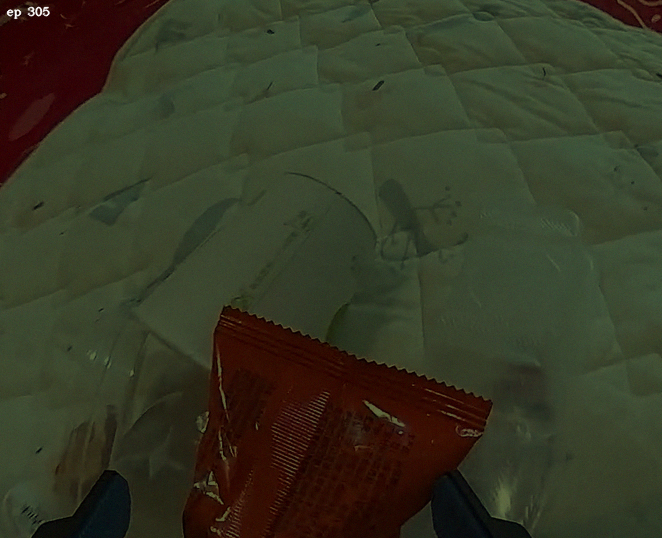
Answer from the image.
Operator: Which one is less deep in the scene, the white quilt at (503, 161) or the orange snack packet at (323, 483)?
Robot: It's the orange snack packet.
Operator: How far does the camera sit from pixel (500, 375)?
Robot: Roughly 15.9 cm from the viewpoint.
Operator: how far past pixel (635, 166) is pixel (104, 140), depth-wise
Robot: 16.4 cm, approximately.
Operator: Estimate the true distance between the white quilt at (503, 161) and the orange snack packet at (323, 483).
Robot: Close to 19.0 cm.
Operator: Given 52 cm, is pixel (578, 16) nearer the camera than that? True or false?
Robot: True.
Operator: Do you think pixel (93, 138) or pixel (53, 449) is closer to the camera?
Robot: Pixel (53, 449) is the nearer one.
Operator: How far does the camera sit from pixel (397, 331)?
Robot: 19.0 cm from the camera.
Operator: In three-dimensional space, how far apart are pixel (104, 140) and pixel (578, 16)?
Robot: ~42.4 cm
